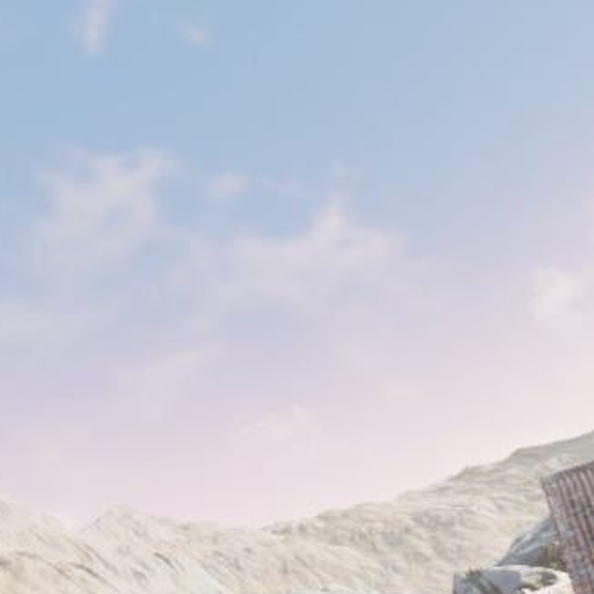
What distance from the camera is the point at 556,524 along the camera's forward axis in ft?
42.1

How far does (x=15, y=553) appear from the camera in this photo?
73.7 metres

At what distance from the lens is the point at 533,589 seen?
2519 centimetres

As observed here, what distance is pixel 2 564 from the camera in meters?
69.2

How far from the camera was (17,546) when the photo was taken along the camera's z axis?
80.4m

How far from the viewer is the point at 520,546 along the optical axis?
30.5 meters

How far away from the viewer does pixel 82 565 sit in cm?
7524

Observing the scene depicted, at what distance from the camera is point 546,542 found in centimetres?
2984

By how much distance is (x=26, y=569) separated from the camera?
225 feet
